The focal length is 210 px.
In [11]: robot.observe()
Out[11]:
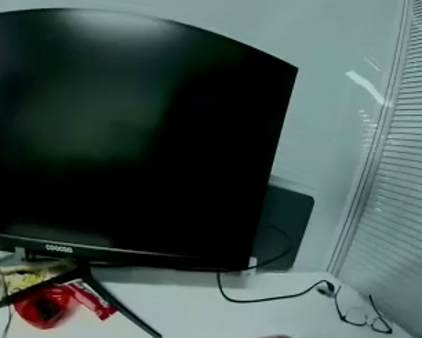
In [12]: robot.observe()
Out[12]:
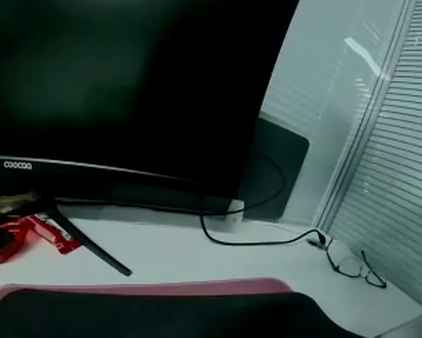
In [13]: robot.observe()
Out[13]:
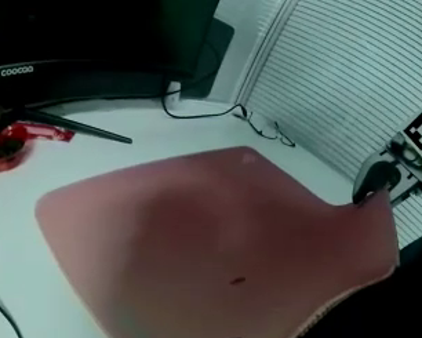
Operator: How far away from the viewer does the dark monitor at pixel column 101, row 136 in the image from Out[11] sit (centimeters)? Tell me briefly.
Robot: About 30.3 centimetres.
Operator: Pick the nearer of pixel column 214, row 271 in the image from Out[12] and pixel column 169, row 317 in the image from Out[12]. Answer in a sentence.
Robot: Pixel column 169, row 317 in the image from Out[12] is nearer.
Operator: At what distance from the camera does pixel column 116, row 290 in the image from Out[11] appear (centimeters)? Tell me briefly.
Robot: 36.8 centimetres from the camera.
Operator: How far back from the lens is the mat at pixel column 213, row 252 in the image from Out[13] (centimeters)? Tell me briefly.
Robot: 22.4 centimetres from the camera.
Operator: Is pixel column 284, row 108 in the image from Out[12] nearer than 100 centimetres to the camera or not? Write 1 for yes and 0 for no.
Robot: 1
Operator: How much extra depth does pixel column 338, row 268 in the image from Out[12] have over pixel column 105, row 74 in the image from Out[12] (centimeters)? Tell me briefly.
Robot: 10.0 centimetres more distance.
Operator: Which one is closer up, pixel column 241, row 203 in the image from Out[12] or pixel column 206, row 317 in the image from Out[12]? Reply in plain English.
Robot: Pixel column 206, row 317 in the image from Out[12], it seems.
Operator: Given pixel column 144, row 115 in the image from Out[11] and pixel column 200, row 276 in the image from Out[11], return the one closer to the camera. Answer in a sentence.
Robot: Pixel column 144, row 115 in the image from Out[11] is closer.
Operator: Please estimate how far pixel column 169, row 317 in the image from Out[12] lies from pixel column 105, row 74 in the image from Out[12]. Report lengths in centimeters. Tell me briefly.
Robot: ~28.9 centimetres
